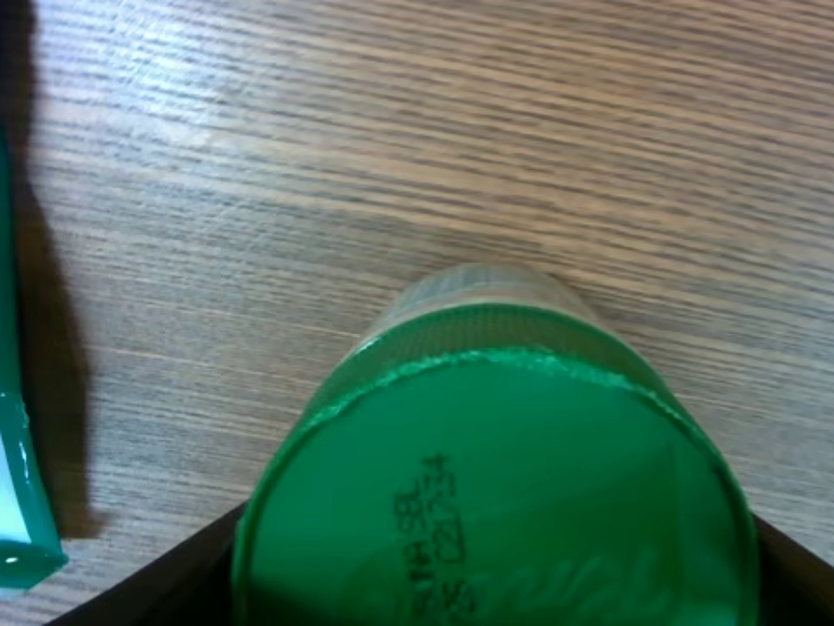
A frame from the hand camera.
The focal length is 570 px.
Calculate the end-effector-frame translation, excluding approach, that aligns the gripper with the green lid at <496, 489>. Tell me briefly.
0.0 in to the right and 1.0 in up.
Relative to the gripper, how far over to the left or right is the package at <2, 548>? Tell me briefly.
Roughly 5.1 in to the left.
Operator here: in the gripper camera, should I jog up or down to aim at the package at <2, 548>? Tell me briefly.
In the picture, down.
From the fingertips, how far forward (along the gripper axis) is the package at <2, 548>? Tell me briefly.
Around 1.4 in to go.
